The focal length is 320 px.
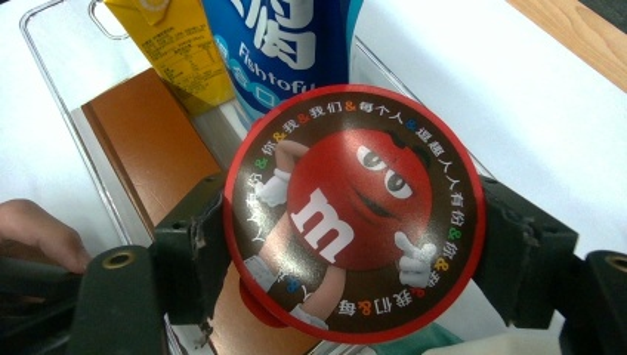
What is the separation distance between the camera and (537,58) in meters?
0.26

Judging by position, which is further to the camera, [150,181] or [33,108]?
[33,108]

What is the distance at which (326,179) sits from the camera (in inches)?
3.19

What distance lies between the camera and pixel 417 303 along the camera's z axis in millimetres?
74

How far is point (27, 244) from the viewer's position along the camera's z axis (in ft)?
0.49

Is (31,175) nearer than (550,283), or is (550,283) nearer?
(550,283)

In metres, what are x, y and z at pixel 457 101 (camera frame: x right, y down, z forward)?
(0.114, -0.059, 0.251)

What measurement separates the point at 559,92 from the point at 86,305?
1.040 feet

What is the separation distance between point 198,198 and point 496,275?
2.89 inches

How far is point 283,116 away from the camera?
8.3 cm

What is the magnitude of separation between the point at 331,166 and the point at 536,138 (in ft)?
0.74

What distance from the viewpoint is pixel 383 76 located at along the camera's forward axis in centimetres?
26.1

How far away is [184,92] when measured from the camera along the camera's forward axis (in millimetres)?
218

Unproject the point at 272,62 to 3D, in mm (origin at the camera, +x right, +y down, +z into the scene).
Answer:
(-14, -39, 110)

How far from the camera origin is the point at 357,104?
84 mm

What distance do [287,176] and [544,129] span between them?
243 mm

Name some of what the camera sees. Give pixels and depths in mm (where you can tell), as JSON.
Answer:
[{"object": "round red candy tin", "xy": [355, 215], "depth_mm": 79}, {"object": "blue pouch", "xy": [286, 45], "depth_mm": 99}, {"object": "clear tray", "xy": [77, 77]}]

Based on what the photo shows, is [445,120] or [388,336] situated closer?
[388,336]
